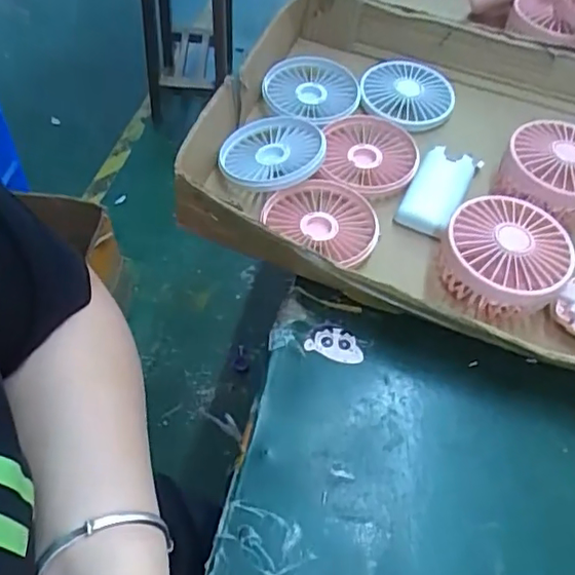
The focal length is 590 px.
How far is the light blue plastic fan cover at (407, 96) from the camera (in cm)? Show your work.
Opposite edges: (360, 96), (455, 96)
Physical size: about 8.8 cm
Size in the image = 455 - 360 = 95 px
Depth = focal length * physical size / size in the image = 590 * 8.8 / 95 = 54.7 cm
